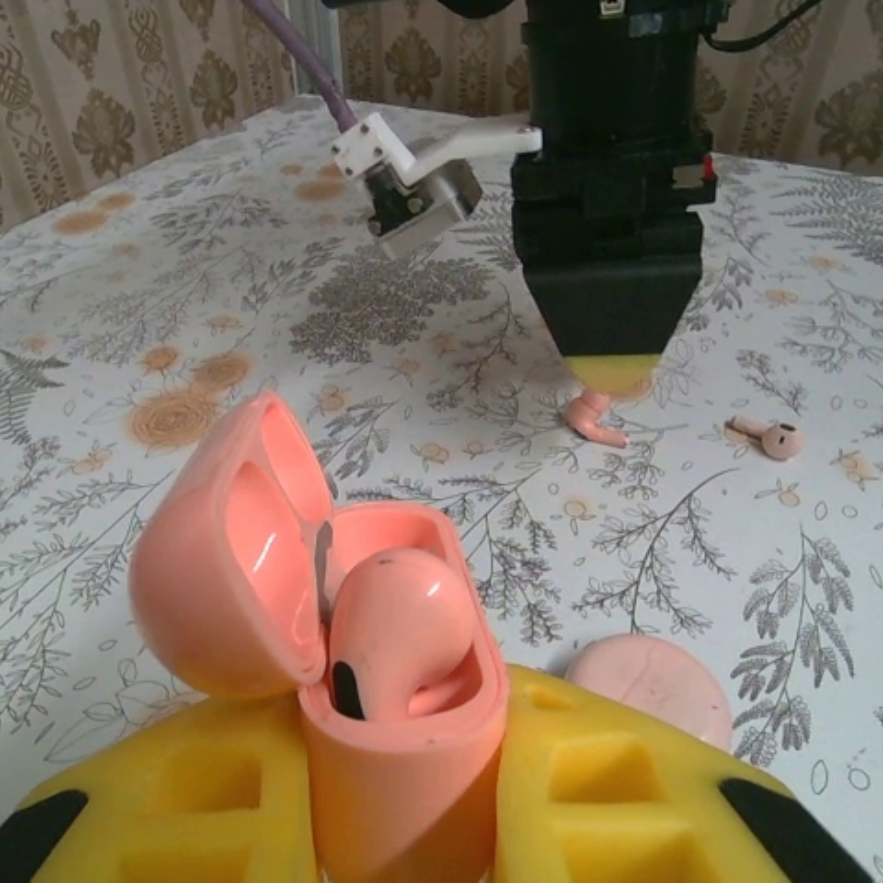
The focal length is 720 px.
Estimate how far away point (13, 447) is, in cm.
34.0
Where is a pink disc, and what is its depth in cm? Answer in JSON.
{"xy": [646, 672], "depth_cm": 21.7}
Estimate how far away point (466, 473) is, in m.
0.316
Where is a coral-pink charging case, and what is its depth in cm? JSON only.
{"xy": [232, 580], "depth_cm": 5.9}
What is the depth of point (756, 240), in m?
0.472
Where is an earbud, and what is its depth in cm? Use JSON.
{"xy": [405, 615], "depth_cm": 7.0}
